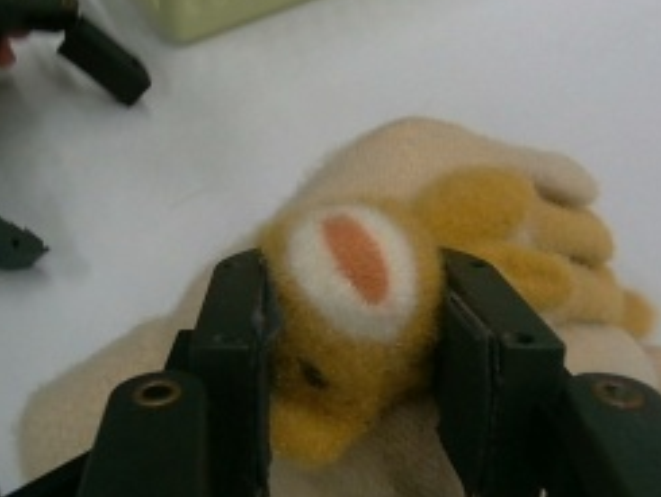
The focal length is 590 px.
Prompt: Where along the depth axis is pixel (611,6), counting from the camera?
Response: 322 millimeters

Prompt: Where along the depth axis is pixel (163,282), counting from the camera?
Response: 219 millimeters

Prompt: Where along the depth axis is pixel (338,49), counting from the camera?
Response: 298 millimeters

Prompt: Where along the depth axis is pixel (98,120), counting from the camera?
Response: 266 millimeters

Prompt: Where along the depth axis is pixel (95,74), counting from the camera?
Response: 260 millimeters

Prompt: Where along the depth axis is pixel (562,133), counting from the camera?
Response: 267 millimeters

